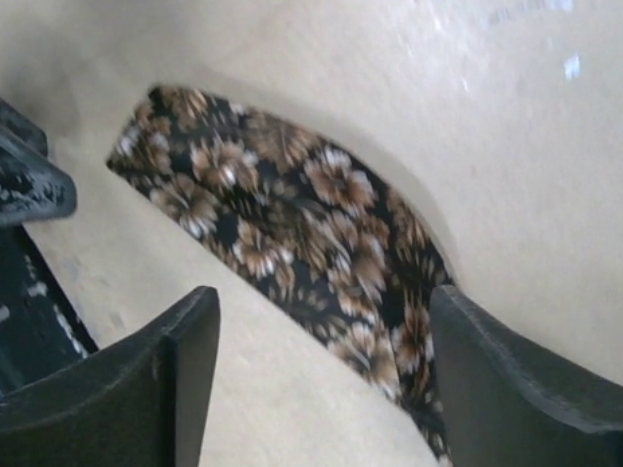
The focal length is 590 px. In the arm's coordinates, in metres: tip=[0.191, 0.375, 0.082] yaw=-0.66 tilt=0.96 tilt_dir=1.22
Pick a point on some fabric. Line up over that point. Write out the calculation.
Fabric: pixel (266, 191)
Going straight down, the gripper lands at: (398, 280)
Gap right in the picture ≈ -0.052 m
Gap up in the picture ≈ 0.033 m
Picture right, in the arm's axes = (cos(yaw), sin(yaw)) = (cos(-0.66), sin(-0.66)) = (0.790, -0.613)
Picture up, in the arm's axes = (-sin(yaw), cos(yaw)) = (0.613, 0.790)
Move = gap right * picture right + gap up * picture up = -0.052 * (0.790, -0.613) + 0.033 * (0.613, 0.790) = (-0.021, 0.058) m
New position = tip + move = (0.191, 0.375) + (-0.021, 0.058) = (0.170, 0.433) m
Length of the move = sqrt((-0.021)^2 + 0.058^2) = 0.062 m
Lined up already (within 0.02 m)? 0.062 >= 0.02, so no
